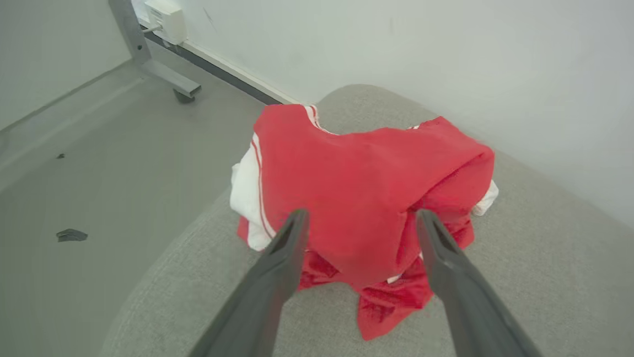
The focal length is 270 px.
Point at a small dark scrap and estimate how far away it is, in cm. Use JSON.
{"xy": [72, 235], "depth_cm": 51.0}
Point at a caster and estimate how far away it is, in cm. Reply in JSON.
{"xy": [184, 97], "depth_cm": 73.6}
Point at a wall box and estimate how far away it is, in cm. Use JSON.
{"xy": [166, 20], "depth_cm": 69.9}
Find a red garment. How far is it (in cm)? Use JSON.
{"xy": [358, 192], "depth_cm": 17.8}
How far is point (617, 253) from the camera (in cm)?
34.7
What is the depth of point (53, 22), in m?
0.477
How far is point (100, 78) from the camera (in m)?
0.612
